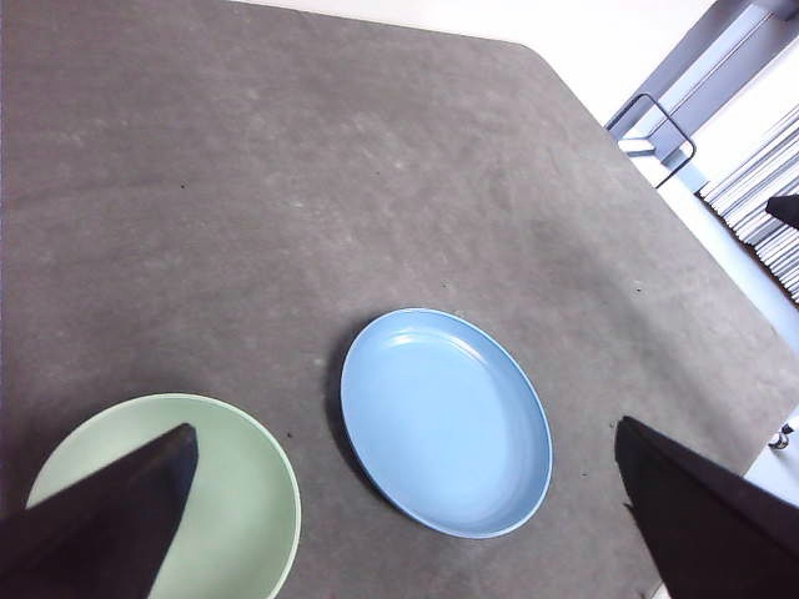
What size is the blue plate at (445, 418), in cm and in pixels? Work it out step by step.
True size ≈ 19.9 cm
Edges: (376, 319), (515, 527)
Size in the image = √((515 − 376)² + (527 − 319)²) = 250 px
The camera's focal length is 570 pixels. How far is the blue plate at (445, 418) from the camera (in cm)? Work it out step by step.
Depth = focal length × true size / size in the image = 570 × 19.9 / 250 = 45.4 cm
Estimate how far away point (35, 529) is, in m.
0.081
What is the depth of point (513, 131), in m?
0.884
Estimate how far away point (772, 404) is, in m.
0.783
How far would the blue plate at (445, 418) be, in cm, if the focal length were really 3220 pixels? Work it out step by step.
Depth = focal length × true size / size in the image = 3220 × 19.9 / 250 = 256.3 cm
